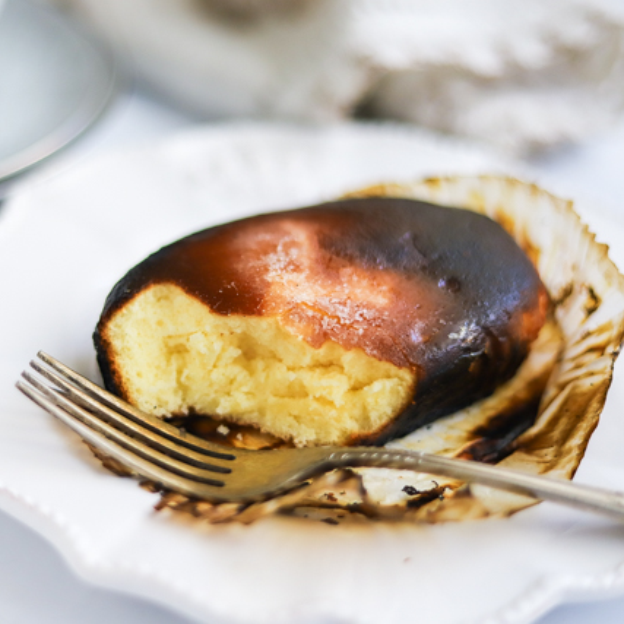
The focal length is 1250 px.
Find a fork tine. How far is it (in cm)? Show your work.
Location: (123, 437)
Edge pixels: (22, 376), (221, 485)
Span in the image = √((221 - 22)² + (485 - 376)²) = 227 px
True span ≈ 4.3 cm
Distance = focal length × true span / span in the image = 1250 × 4.3 / 227 = 23.7 cm
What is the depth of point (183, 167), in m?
0.319
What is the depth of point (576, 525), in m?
0.224
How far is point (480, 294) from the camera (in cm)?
25.8
